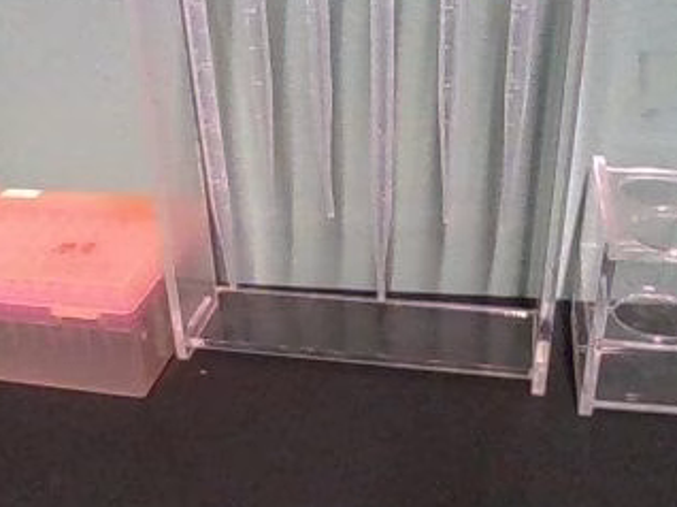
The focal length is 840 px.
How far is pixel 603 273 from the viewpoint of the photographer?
30.4cm

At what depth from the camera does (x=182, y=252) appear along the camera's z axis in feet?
1.18

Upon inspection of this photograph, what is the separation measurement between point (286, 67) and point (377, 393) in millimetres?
140

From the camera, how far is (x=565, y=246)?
36.8cm

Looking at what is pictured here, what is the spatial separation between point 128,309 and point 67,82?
13.1 centimetres

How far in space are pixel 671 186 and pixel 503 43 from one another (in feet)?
0.28

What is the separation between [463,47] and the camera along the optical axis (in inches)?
13.34

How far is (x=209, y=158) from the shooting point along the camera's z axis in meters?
0.38

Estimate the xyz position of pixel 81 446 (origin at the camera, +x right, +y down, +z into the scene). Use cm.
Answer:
(-9.8, 7.4, 30.9)

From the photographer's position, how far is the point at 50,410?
330 mm

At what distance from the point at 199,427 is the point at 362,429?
63 mm

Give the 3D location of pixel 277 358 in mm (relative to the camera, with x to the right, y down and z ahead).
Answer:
(-26, 45, 356)

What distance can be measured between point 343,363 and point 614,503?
0.12 meters

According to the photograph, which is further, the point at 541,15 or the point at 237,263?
the point at 237,263

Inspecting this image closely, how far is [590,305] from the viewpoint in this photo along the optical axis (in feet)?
1.12

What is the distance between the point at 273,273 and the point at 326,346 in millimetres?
58

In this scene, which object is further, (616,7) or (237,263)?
(237,263)

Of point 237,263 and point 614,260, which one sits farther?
point 237,263

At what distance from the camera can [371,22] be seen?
0.34m

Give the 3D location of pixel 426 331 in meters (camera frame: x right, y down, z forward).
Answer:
(0.038, 0.034, 0.370)

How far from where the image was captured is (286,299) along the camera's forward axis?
397mm
